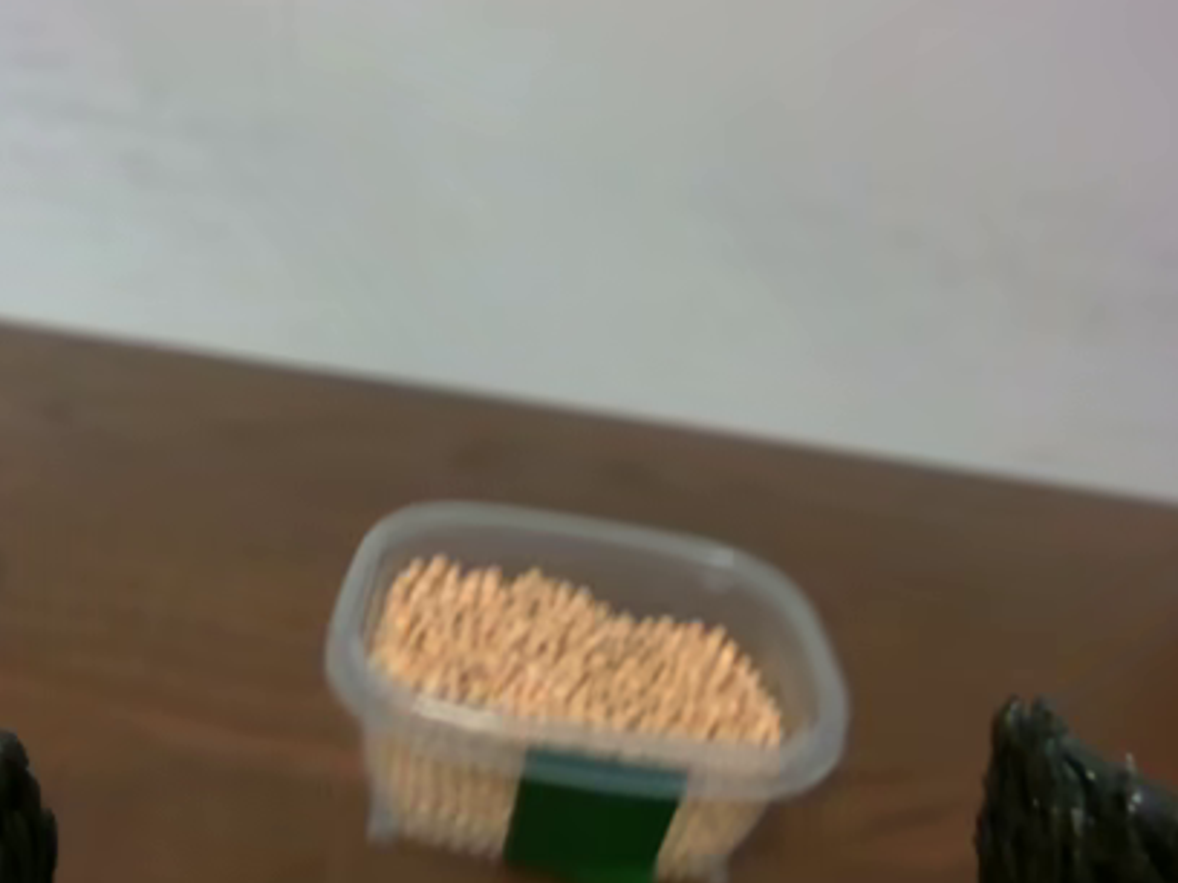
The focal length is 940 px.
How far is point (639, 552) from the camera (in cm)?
35.0
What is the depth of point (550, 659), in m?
0.311
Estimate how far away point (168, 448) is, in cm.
50.3
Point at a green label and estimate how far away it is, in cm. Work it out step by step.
Position in the image: (590, 832)
Edge pixels: (514, 800), (663, 838)
Size in pixels = sqrt((663 - 514)^2 + (838 - 800)^2) = 154 px
True size: about 4.6 cm
Distance from the camera = focal length * true size / size in pixels = 940 * 4.6 / 154 = 28.1 cm
